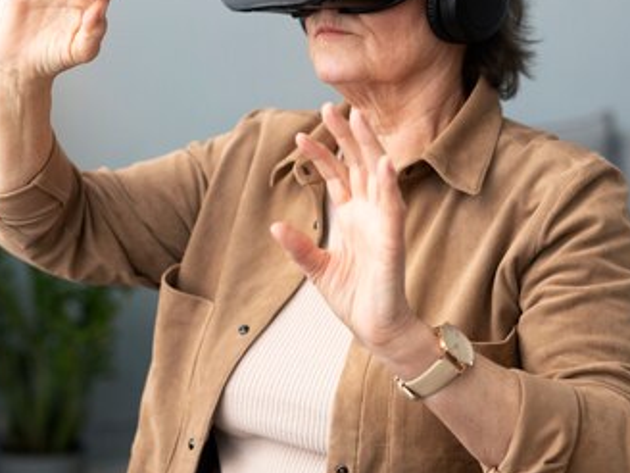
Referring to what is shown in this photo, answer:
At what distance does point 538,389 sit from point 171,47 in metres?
2.63

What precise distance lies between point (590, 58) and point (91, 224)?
9.13 feet

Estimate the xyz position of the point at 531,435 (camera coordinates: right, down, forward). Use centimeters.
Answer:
(17, 15, 114)

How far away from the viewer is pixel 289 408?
1.36m

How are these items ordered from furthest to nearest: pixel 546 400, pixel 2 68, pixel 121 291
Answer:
1. pixel 121 291
2. pixel 2 68
3. pixel 546 400

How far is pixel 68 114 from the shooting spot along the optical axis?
3586mm

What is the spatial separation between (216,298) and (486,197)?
285 millimetres

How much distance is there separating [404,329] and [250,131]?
0.51 m

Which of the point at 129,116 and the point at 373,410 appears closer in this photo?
the point at 373,410

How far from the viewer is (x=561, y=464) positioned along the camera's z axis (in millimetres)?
1148

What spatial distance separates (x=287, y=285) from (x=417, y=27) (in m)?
0.28

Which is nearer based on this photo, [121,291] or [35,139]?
[35,139]

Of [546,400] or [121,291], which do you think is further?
[121,291]

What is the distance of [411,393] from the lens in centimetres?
112

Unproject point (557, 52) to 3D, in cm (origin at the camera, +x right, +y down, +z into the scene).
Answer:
(66, -50, 401)

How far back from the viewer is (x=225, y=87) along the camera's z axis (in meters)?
3.72

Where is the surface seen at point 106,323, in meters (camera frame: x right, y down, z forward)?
(-0.46, 0.19, 3.33)

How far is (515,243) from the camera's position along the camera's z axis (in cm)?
133

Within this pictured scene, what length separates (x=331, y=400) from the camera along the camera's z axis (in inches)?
52.7

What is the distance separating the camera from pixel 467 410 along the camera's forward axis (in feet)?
3.72

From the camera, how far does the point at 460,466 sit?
1313mm

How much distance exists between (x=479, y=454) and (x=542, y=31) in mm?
2960

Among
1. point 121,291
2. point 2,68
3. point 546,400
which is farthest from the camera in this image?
point 121,291
